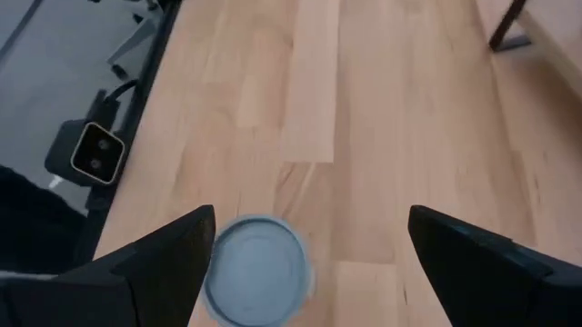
> Which way and how far, horizontally and vertically, to line the fingers up with the lone can located at (257, 279)? Reply in plain English.
Centering the claw on the lone can located at (257, 279) means moving it 27 mm to the left and 60 mm down.
> Measured only along the gripper's pointing direction, how far away from the fingertips is the lone can located at (257, 279)? Reply in plain English.
The along-axis distance from the fingertips to the lone can located at (257, 279) works out to 33 mm.
